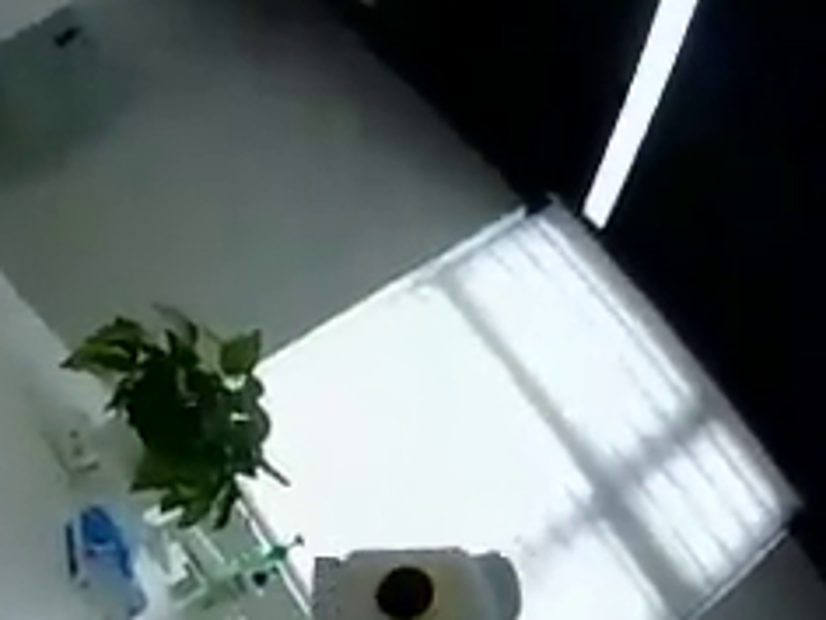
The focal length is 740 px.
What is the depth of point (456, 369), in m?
2.699
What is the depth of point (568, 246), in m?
2.891
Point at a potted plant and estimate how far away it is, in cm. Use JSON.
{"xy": [180, 380], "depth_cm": 108.5}
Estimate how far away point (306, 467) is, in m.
2.571
